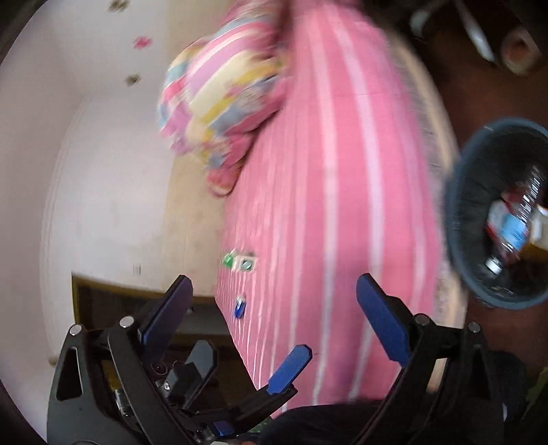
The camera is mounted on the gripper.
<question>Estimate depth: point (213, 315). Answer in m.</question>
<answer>3.80 metres</answer>
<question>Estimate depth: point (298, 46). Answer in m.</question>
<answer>0.43 metres</answer>
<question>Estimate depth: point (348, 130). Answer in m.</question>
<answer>0.29 metres</answer>
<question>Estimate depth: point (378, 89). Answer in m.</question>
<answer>0.27 metres</answer>
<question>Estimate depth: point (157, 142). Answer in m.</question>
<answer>1.84 metres</answer>
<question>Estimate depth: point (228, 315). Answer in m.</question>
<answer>0.96 metres</answer>
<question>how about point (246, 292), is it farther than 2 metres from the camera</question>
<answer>Nope</answer>
